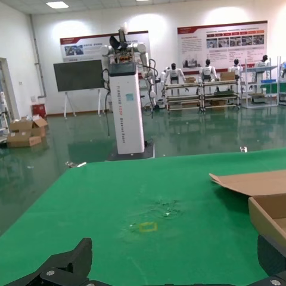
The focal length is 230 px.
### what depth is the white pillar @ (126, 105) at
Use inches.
109.0

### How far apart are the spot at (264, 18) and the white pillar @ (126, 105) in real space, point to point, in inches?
220.7

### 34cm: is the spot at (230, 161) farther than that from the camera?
Yes

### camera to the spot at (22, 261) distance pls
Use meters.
0.454

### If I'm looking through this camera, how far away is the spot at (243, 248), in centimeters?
41.8

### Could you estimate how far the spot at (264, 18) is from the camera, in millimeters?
6059

